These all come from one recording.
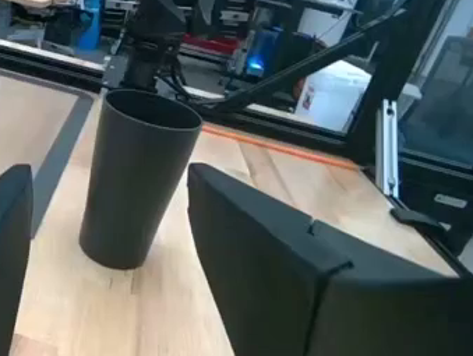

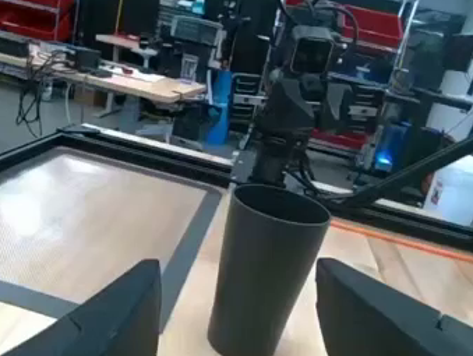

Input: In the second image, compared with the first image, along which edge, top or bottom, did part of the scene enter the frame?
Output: top
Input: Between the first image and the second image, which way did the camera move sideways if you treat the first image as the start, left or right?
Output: left
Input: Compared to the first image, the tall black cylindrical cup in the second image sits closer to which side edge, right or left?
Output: right
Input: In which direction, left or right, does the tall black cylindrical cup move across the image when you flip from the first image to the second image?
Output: right
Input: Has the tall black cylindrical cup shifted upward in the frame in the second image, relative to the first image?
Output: no
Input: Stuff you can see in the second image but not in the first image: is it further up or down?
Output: up
